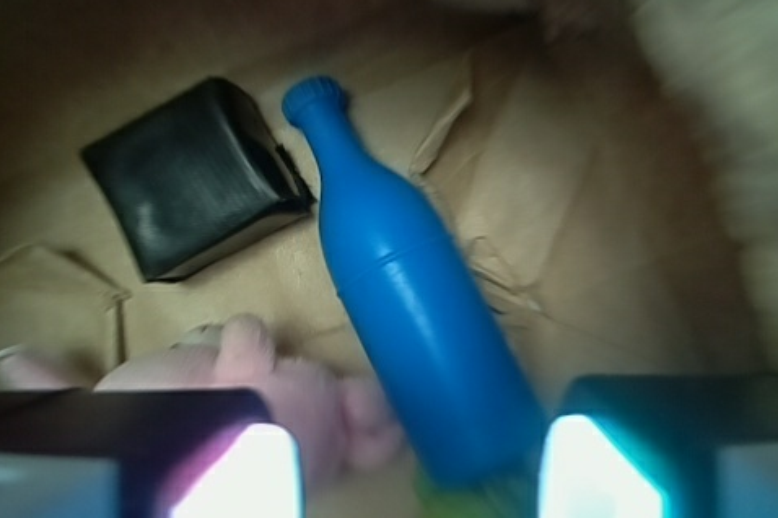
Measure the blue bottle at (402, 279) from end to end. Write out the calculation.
True span ≈ 10.9 cm
Endpoints: (304, 82), (498, 470)
Span in the image = sqrt((498 - 304)^2 + (470 - 82)^2) = 434 px
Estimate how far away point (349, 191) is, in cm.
13.7
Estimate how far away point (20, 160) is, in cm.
15.5
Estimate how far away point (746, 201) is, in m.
0.06
